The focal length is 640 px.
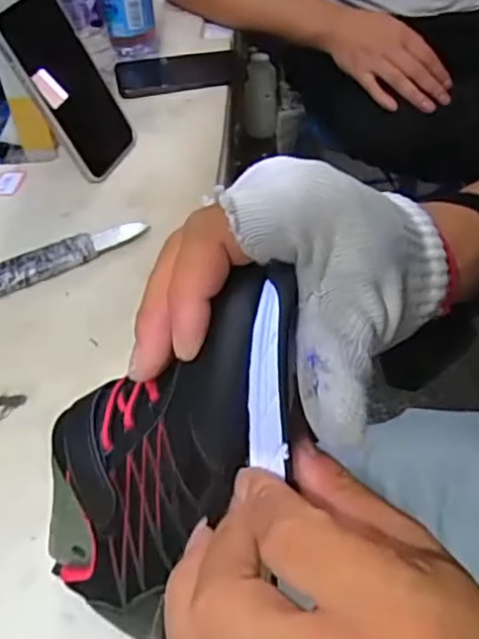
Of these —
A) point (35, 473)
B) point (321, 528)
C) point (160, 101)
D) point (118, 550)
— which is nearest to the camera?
point (321, 528)

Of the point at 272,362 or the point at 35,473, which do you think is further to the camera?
the point at 35,473

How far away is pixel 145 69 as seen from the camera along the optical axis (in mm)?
699

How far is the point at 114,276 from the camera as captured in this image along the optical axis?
49.1cm

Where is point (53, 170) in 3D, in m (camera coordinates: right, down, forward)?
(-0.173, -0.140, 0.586)

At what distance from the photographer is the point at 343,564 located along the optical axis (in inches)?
7.86

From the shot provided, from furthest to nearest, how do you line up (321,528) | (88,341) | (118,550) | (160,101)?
(160,101)
(88,341)
(118,550)
(321,528)

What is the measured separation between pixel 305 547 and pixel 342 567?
0.040 ft

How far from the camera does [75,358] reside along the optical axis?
446 mm

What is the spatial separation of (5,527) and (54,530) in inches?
2.41

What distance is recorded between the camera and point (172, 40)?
73.1 centimetres

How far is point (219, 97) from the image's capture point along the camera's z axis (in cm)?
65.1

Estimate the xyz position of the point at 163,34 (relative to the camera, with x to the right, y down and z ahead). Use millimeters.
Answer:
(-91, -342, 727)

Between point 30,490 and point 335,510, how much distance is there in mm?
211

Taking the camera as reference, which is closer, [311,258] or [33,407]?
[311,258]

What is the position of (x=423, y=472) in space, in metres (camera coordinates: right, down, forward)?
(0.138, 0.112, 0.494)

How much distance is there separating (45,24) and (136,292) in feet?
0.80

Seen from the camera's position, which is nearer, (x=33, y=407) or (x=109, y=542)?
(x=109, y=542)

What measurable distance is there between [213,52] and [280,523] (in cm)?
63.0

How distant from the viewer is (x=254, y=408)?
0.793 ft

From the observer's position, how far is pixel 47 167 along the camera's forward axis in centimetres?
59.0

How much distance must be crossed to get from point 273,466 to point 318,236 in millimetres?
87

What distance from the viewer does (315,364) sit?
21.4 centimetres
